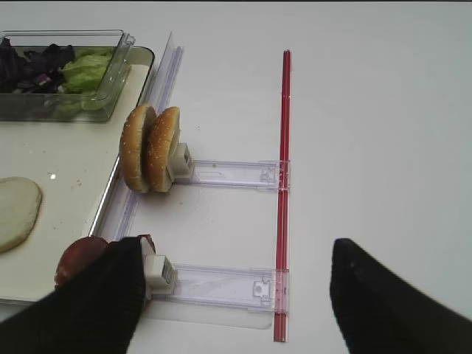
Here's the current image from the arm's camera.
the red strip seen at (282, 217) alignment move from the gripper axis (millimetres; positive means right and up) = [+48, -113]
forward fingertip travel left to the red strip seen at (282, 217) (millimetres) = 230
